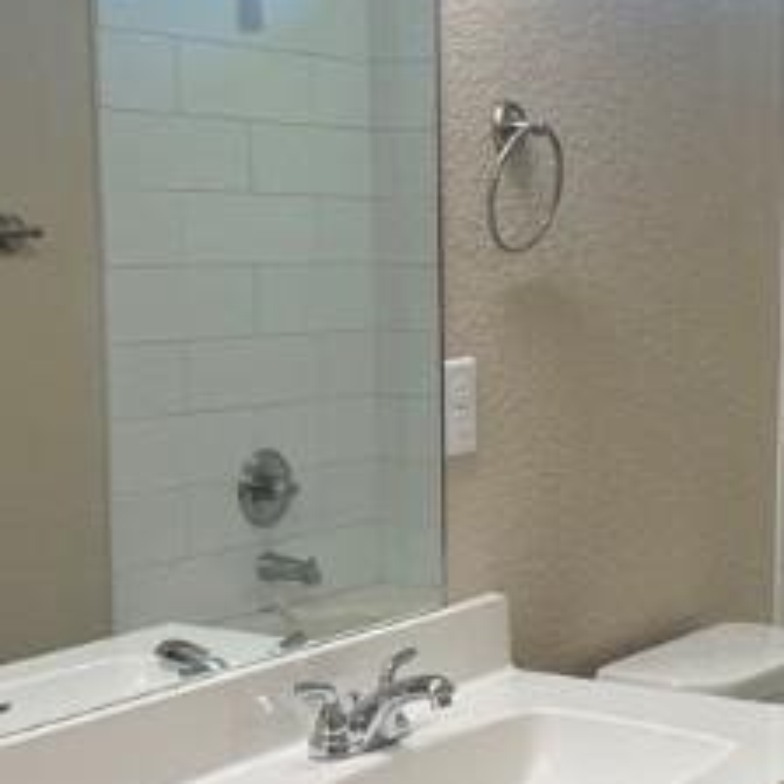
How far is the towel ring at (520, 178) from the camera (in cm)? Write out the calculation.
Endpoints: (518, 101), (507, 257)
True size ≈ 19.7 cm
Size in pixels = √((518 − 507)² + (257 − 101)²) = 156 px
Focal length ≈ 1980 px
Distance from the camera = focal length × true size / size in pixels = 1980 × 19.7 / 156 = 250.0 cm
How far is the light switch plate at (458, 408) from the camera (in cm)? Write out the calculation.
Endpoints: (461, 354), (460, 460)
True size ≈ 13.0 cm
Size in pixels = √((461 − 460)² + (460 − 354)²) = 106 px
Distance from the camera = focal length × true size / size in pixels = 1980 × 13.0 / 106 = 242.8 cm
